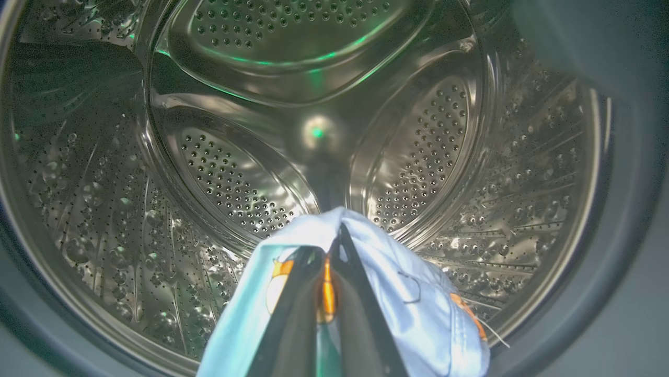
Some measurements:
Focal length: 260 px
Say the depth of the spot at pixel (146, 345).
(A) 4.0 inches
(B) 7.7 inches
(B) 7.7 inches
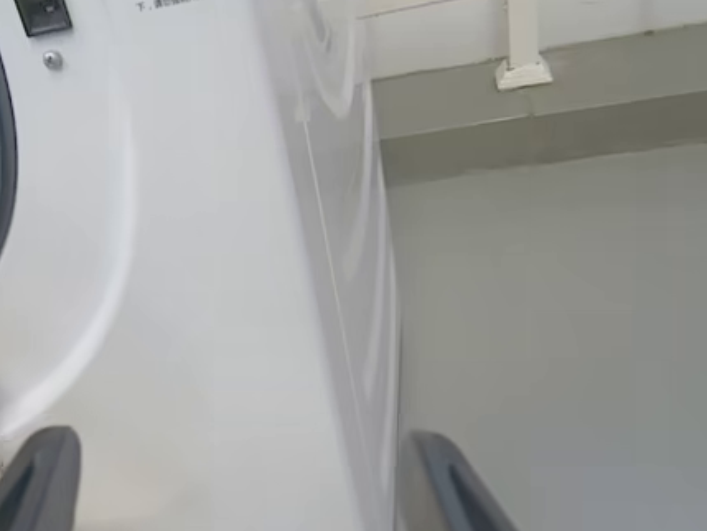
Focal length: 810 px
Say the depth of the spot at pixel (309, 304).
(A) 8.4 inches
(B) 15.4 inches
(B) 15.4 inches
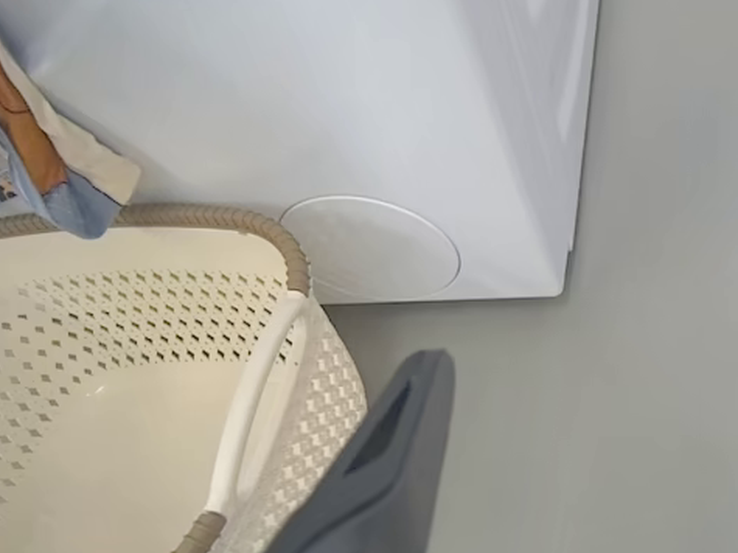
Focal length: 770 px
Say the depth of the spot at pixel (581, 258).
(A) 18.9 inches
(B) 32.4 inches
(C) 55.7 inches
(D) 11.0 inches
(A) 18.9 inches
